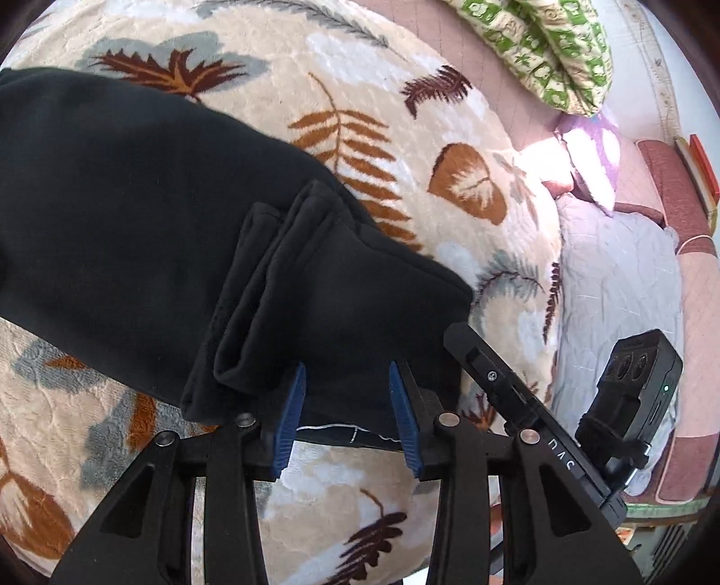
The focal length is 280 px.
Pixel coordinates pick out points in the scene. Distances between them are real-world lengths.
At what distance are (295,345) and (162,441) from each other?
69 millimetres

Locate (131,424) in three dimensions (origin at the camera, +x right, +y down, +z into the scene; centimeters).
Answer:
(-10.3, 6.2, 9.2)

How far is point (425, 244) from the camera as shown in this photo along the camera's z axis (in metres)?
0.22

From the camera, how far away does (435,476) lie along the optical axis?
6.3cm

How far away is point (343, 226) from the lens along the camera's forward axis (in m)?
0.13

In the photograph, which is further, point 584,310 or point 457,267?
point 584,310

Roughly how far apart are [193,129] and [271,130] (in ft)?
0.23

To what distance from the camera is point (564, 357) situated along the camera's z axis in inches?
15.50

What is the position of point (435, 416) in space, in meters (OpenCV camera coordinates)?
(0.028, 0.038, 0.077)

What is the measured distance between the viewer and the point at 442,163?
24.7cm

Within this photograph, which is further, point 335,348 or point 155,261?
point 335,348

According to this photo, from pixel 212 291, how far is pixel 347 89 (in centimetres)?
20.0

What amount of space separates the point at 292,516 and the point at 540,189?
0.66m

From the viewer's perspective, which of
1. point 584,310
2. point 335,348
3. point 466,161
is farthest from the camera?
point 584,310

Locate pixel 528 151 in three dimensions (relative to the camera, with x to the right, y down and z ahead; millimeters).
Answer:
(368, -288, 413)

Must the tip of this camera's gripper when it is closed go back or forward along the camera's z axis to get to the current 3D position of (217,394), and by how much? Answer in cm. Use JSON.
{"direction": "back", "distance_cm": 2.8}

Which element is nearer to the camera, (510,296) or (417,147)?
(417,147)

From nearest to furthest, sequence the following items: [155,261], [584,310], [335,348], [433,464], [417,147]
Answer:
[433,464] → [155,261] → [335,348] → [417,147] → [584,310]

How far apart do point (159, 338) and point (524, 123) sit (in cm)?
58.5

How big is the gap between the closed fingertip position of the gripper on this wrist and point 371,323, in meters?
0.02

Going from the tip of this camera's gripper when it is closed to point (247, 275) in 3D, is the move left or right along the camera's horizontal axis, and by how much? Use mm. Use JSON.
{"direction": "left", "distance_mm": 40}

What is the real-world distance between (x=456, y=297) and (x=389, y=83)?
0.23 meters

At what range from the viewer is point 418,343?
0.15 metres

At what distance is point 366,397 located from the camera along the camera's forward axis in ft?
0.44

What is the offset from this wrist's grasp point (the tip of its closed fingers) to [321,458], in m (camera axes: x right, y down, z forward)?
(-0.015, 0.063, 0.015)

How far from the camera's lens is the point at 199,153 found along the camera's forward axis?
0.10m

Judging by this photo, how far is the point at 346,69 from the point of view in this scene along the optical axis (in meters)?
0.19
